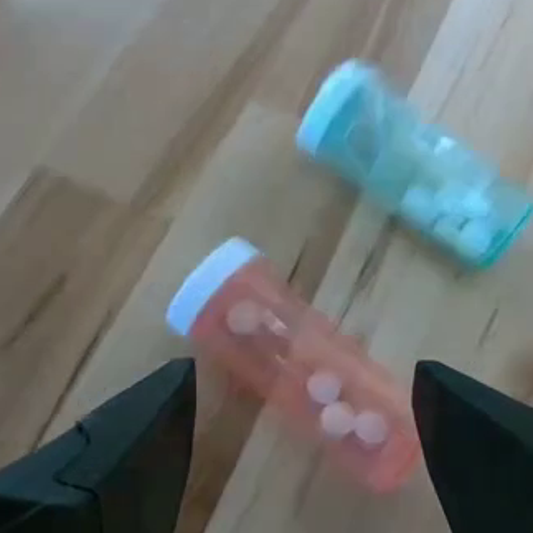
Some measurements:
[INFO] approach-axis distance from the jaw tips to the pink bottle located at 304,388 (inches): 0.8
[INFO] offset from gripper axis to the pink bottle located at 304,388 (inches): 0.0 to the left; 0.5 down
